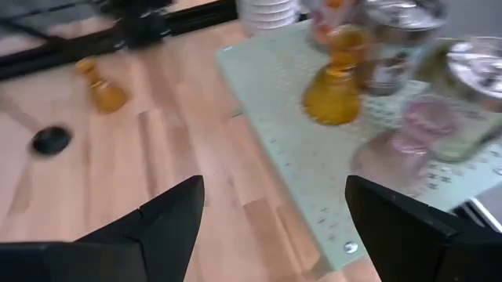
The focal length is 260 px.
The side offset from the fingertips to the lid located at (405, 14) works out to 138 millimeters to the right.
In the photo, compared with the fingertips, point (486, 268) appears lower.
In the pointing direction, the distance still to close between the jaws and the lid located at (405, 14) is 188 millimeters.
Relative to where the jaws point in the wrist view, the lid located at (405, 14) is 87 millimeters up.
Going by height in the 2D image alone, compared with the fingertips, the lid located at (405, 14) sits higher.
